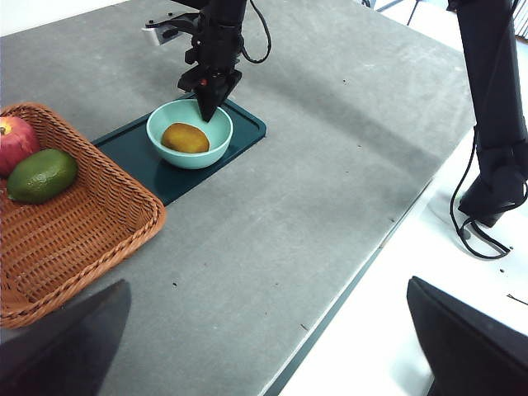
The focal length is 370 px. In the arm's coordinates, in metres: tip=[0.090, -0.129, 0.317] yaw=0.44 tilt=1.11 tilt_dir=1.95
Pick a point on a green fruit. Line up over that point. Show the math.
Green fruit: pixel (41, 176)
Going straight down, the gripper lands: below the image
Offset right in the image: about -0.249 m
Offset up in the image: about 0.264 m
Image right, in the arm's axes = (cos(yaw), sin(yaw)) = (cos(0.44), sin(0.44)) = (0.905, 0.426)
Image up, in the arm's axes = (-sin(yaw), cos(yaw)) = (-0.426, 0.905)
Move = offset right * image right + offset up * image up = -0.249 * (0.905, 0.426) + 0.264 * (-0.426, 0.905) = (-0.338, 0.133) m
Goal = tip + move = (0.090, -0.129) + (-0.338, 0.133) = (-0.248, 0.004) m
Length of the move = sqrt((-0.338)^2 + 0.133^2) = 0.363 m
Already lined up (within 0.02 m)? 0.363 >= 0.02, so no
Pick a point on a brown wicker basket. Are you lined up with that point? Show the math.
Brown wicker basket: pixel (61, 242)
Going straight down, the gripper lands: below the image
Offset right in the image: about -0.220 m
Offset up in the image: about 0.204 m
Image right, in the arm's axes = (cos(yaw), sin(yaw)) = (cos(0.44), sin(0.44)) = (0.905, 0.426)
Image up, in the arm's axes = (-sin(yaw), cos(yaw)) = (-0.426, 0.905)
Move = offset right * image right + offset up * image up = -0.220 * (0.905, 0.426) + 0.204 * (-0.426, 0.905) = (-0.286, 0.091) m
Goal = tip + move = (0.090, -0.129) + (-0.286, 0.091) = (-0.196, -0.038) m
Length of the move = sqrt((-0.286)^2 + 0.091^2) = 0.300 m
Lined up (within 0.02 m)? 0.300 >= 0.02, so no
